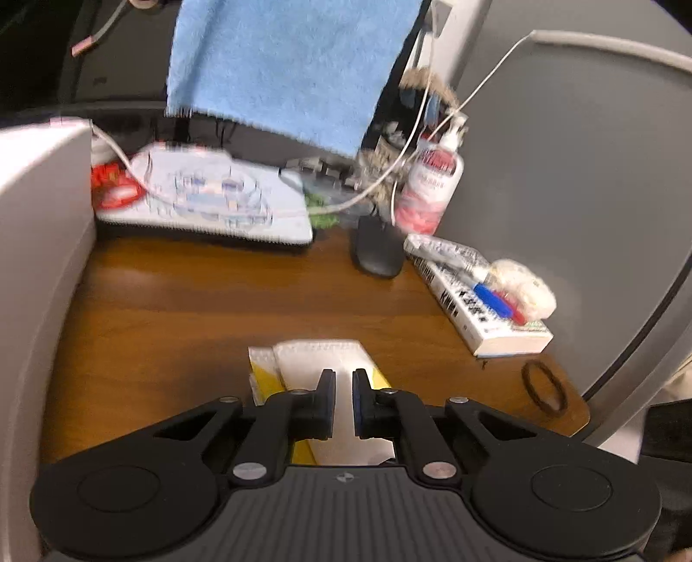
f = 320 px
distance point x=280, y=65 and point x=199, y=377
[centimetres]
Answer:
37.7 centimetres
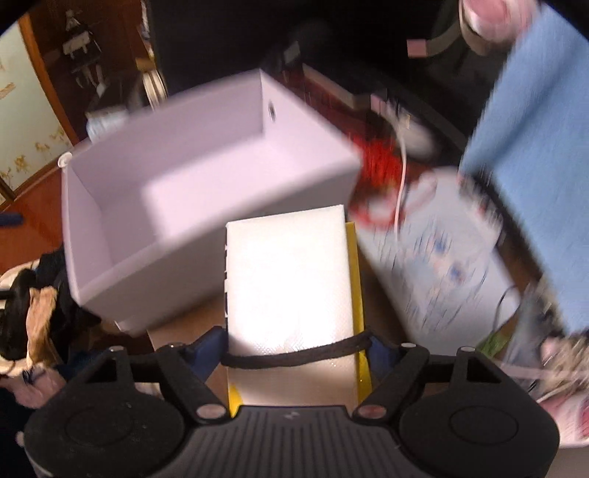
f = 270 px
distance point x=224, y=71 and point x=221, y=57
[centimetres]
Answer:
2.9 centimetres
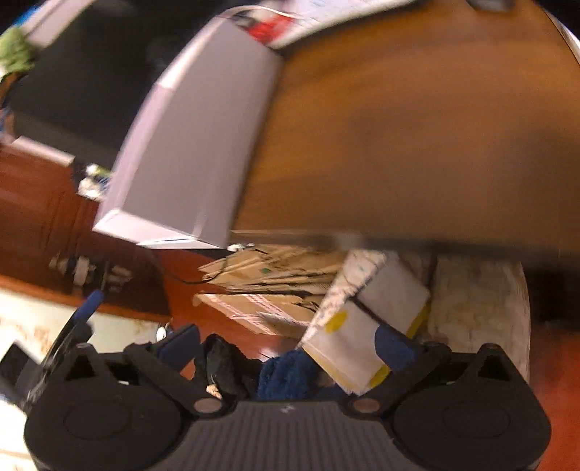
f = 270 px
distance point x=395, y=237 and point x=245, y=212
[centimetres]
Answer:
15.1 centimetres
